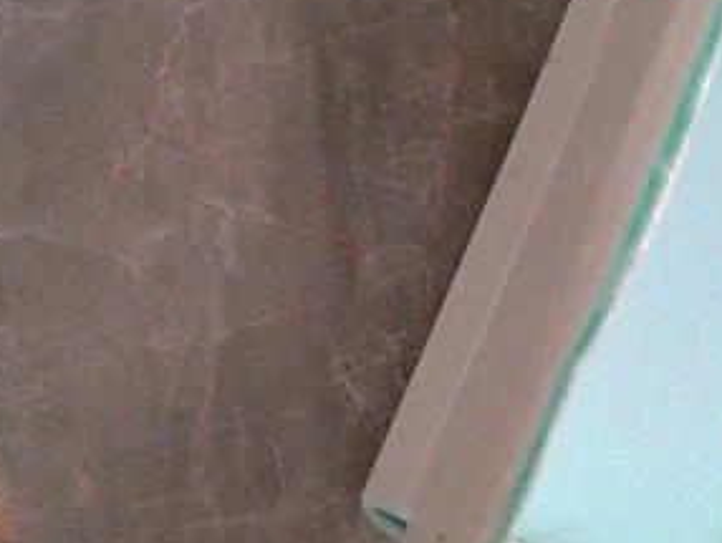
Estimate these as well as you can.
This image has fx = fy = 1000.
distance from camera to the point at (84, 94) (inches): 9.4
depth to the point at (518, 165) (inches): 9.2
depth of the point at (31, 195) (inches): 9.2
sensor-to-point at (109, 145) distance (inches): 9.4
